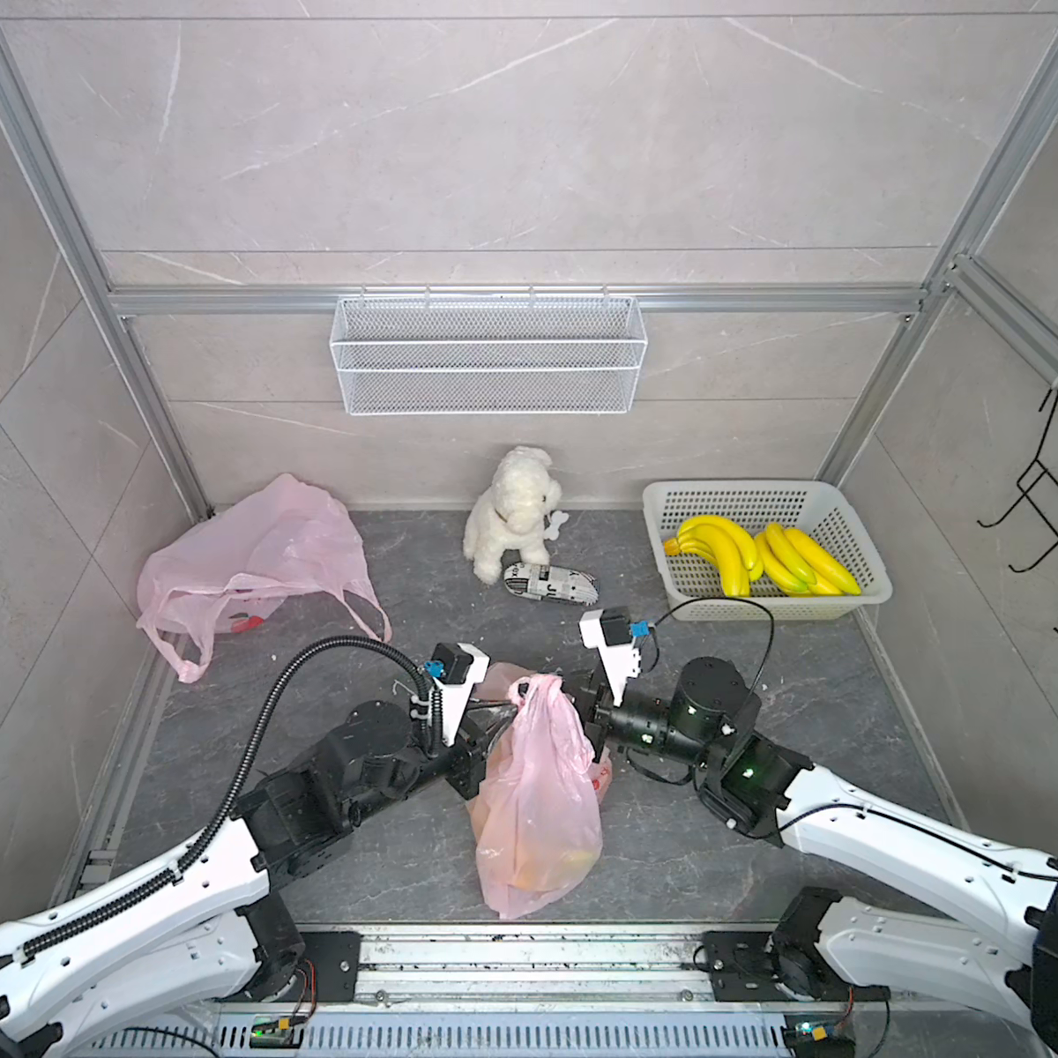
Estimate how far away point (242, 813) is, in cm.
52.6
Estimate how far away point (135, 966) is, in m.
0.544
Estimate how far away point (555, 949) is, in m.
0.770
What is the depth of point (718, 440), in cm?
115.8
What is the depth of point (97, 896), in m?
0.465
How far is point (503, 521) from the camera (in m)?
1.039
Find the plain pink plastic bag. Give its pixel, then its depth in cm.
(228, 566), 102.5 cm
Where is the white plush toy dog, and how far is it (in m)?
(511, 514), 0.994 m
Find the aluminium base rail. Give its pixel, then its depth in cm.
(335, 985), 74.0 cm
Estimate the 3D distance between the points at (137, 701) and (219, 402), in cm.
51.1
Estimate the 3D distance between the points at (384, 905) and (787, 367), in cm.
100.6
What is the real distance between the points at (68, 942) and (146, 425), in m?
0.855
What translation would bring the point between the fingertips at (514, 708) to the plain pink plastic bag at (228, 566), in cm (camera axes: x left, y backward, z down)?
43.6, -32.9, -15.2
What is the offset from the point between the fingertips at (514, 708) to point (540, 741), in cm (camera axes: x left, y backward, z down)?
-2.4, 3.4, 2.7
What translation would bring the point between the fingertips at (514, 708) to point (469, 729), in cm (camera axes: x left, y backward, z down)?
4.8, 7.8, 0.3
